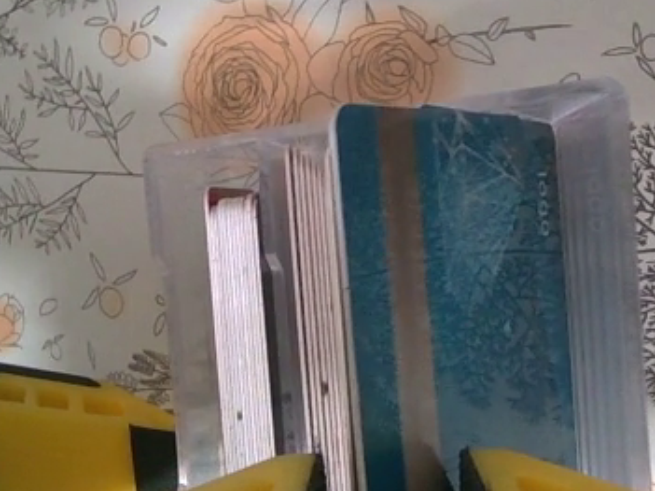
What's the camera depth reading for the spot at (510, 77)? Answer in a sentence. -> The camera is 16.6 cm from the spot at (510, 77).
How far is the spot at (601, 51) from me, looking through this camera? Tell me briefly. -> Somewhere near 15.6 cm.
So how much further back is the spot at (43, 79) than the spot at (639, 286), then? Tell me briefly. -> About 7.3 cm further away.
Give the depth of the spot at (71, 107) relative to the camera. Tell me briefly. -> About 22.6 cm.
